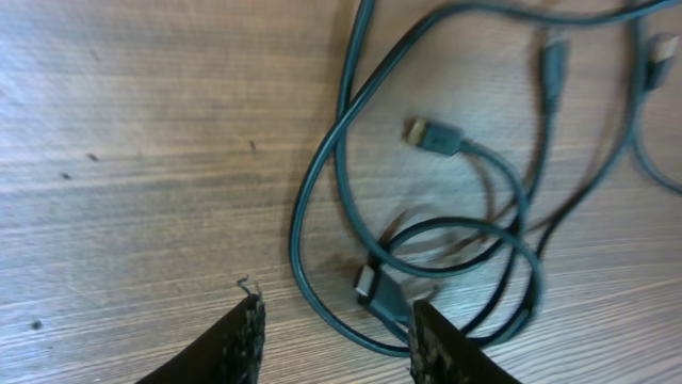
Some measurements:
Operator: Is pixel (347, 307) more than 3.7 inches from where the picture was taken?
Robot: Yes
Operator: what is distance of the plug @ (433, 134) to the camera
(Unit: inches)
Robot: 6.8
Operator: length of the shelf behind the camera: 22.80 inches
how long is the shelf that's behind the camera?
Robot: the shelf behind the camera is 22.80 inches long.
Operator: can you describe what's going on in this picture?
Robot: some dark cables with small connectors on their ends are lying loosely looped on a brown wood-grain surface. the dark fingers of a gripper poke in from the bottom edge, and the far side of the scene is out of focus.
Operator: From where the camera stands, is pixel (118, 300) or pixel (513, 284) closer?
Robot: pixel (118, 300)
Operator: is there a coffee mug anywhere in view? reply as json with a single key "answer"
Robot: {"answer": "no"}
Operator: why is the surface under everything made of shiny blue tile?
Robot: it isn't blue tile, it's a brown surface with a wood grain look.
